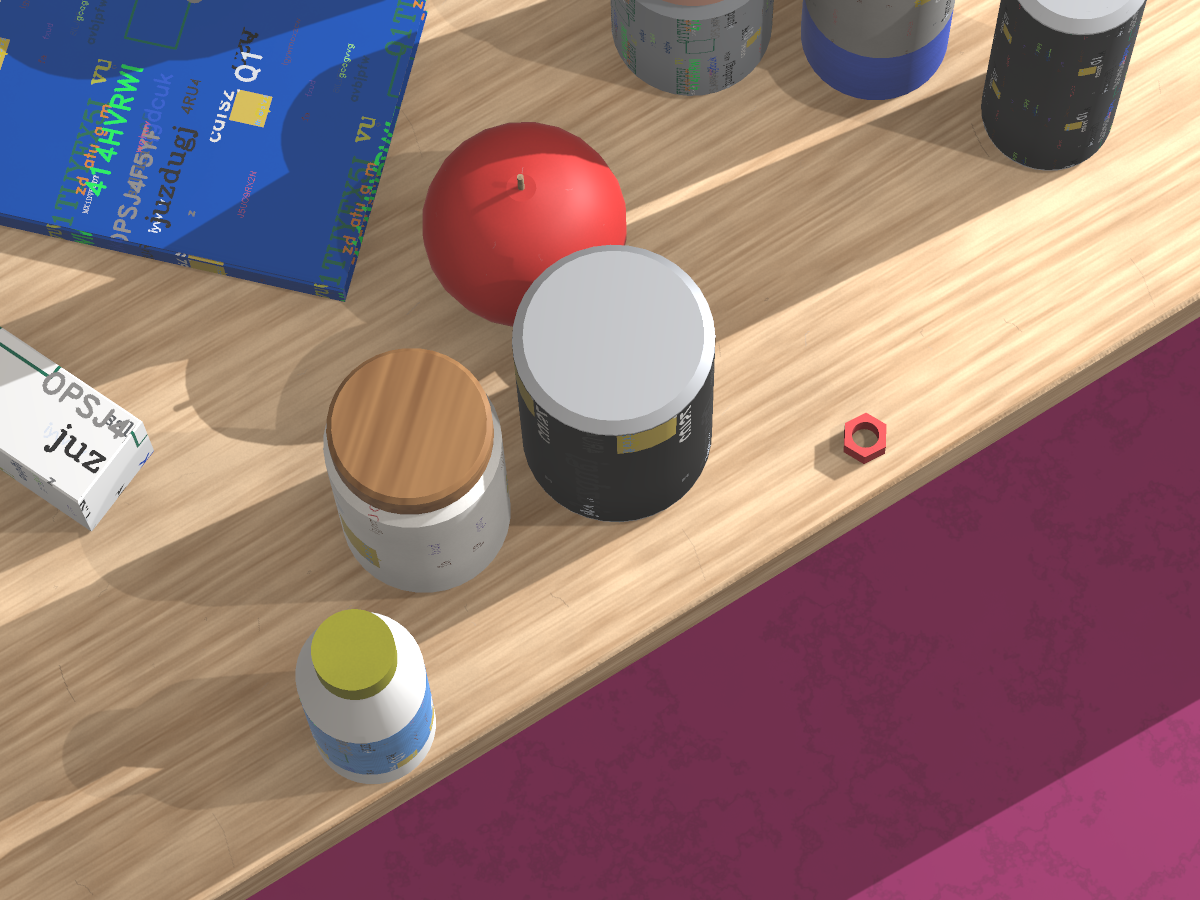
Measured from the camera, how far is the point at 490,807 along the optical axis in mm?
2353

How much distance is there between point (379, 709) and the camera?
4.380 feet

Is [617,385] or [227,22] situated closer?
[617,385]

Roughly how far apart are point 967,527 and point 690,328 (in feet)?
3.548

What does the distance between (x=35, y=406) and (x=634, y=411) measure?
9.57 inches

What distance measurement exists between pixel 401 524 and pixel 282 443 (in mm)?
120

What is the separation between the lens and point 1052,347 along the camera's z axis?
4.800ft

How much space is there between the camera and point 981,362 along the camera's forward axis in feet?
4.795

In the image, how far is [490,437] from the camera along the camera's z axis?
1.343m

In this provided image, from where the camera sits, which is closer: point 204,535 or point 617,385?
point 617,385

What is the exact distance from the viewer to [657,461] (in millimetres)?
1380

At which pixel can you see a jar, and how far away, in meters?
[417,470], 1.337 meters

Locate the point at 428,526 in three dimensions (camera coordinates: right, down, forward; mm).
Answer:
(-62, 28, 1352)

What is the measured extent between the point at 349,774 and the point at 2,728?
136 millimetres

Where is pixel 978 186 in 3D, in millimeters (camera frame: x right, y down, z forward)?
(151, -105, 1486)

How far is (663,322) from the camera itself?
135.1 cm

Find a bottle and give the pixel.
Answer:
[366, 696]

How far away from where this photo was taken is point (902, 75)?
4.856ft

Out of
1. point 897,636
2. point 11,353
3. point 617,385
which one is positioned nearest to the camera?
point 617,385
